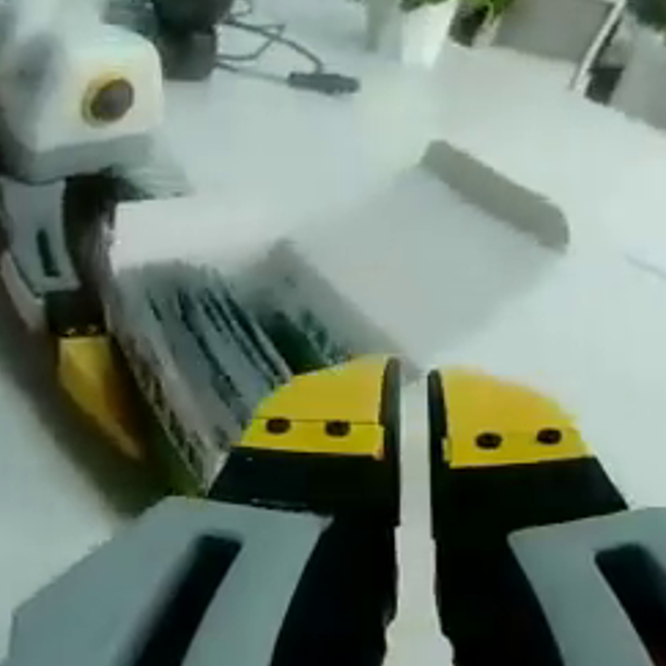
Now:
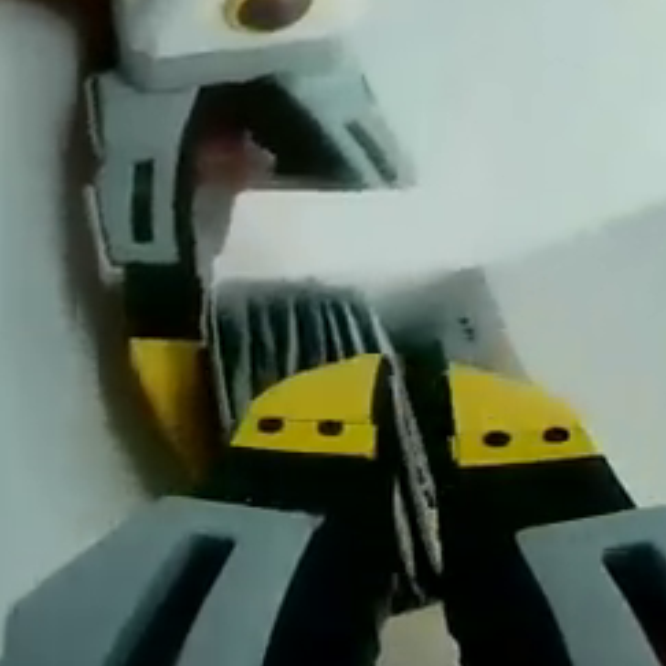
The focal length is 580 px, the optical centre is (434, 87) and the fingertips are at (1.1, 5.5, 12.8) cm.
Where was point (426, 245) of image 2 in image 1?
[253, 232]
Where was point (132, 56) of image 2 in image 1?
[19, 157]
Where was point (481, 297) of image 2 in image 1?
[294, 256]
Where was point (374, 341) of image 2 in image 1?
[234, 303]
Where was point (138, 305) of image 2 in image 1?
[58, 320]
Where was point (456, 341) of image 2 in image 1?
[283, 292]
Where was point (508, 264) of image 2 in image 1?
[311, 230]
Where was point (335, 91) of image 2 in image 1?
[156, 177]
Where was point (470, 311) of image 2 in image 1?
[289, 268]
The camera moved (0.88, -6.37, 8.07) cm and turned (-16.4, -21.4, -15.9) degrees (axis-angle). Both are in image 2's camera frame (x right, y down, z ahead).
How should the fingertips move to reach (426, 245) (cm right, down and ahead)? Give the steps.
Match in image 1: (253, 232)
Lens distortion: small
Corrected for the turn = (253, 232) rotated by (16.4, 21.4, 15.9) degrees = (467, 38)
Shift in y = 38 - 245 = -207 px
Pixels from centre = 38 - 87 = -49 px
Depth = (focal length * move down - pixels from centre * move ahead) / shift = (580 * (-6.37) - (-49) * 8.07) / (-207) = (-3694.6 - (-395.43)) / (-207) = -3299.17 / (-207) = 15.9 cm
Right of the camera = (x - centre x) * depth / focal length = (426 - 434) * 15.9 / 580 = -0.2 cm
Down from the camera = (y - centre y) * depth / focal length = (245 - 87) * 15.9 / 580 = 4.3 cm
Offset = (right, down, depth) - fingertips = (-0.2, 4.3, 15.9) - (1.1, 5.5, 12.8) = (-1.3, -1.2, 3.1) cm
Between the fingers? no
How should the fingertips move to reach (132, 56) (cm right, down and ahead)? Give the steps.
Match in image 1: (19, 157)
Lens distortion: too large to triangulate
Depth by eye: about 16.1 cm
Right of the camera: about -9.3 cm
Down from the camera: about -1.0 cm
Offset = (right, down, depth) - fingertips = (-9.3, -1.0, 16.1) - (1.1, 5.5, 12.8) = (-10.4, -6.5, 3.3) cm
Between the fingers? no
